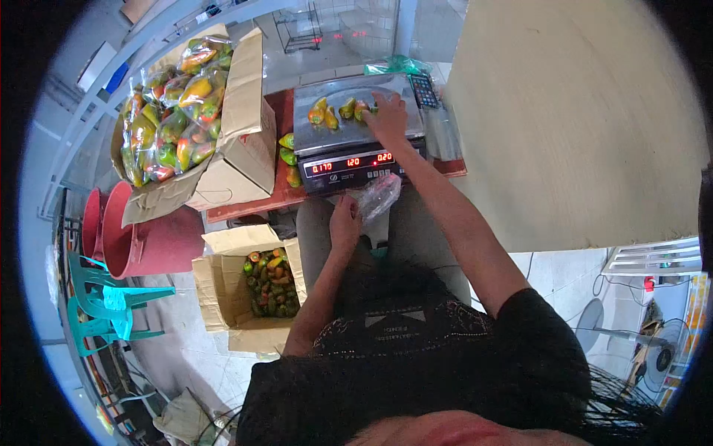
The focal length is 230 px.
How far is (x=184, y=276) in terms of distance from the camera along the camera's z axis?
1.039m

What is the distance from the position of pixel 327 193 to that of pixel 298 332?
0.376 meters

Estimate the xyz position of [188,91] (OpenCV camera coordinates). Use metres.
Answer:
(-0.329, -0.234, 0.274)

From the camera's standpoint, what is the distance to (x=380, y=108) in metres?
0.454

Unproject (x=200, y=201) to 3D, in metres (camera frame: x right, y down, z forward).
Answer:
(-0.473, -0.049, 0.527)

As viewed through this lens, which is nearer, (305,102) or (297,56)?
(305,102)

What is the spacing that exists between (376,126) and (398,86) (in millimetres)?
234

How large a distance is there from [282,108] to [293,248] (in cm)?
48.3

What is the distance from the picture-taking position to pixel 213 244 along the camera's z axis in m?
0.692

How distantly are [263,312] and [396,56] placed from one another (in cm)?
115.4

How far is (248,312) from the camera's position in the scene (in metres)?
0.855

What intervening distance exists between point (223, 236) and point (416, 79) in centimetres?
86.7

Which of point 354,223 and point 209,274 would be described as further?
point 209,274

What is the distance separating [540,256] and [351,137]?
115.7 centimetres

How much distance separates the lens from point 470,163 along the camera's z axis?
0.610 m

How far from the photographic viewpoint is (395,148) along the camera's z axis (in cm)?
43.4

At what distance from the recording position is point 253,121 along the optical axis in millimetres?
332

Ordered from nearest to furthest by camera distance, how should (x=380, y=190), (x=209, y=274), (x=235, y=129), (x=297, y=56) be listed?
(x=235, y=129) < (x=380, y=190) < (x=209, y=274) < (x=297, y=56)

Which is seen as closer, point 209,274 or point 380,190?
point 380,190

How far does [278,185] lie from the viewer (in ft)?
2.078

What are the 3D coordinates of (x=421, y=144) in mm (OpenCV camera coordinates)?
(145, -194, 569)

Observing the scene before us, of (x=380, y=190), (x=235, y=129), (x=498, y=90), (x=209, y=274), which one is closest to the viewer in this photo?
(x=235, y=129)

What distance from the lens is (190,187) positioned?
0.302 meters
